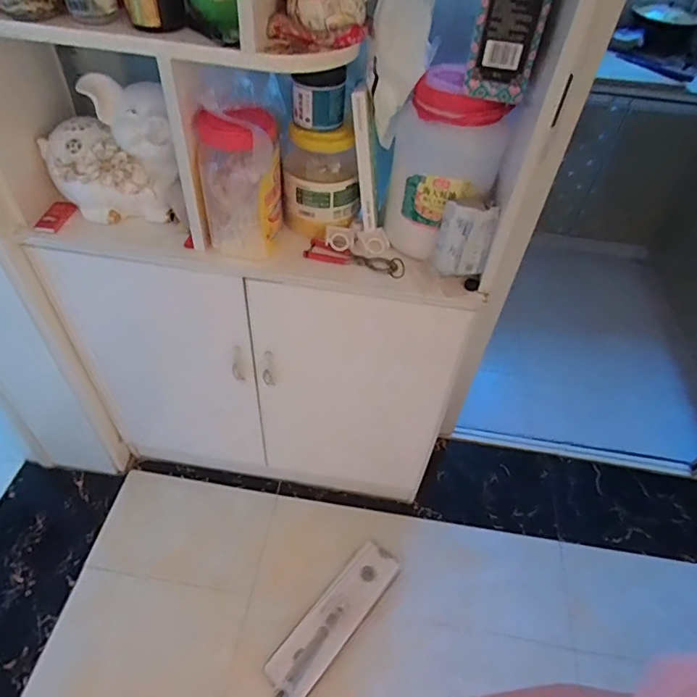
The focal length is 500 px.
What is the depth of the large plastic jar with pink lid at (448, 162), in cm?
81.2
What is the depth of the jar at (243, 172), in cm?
80.0
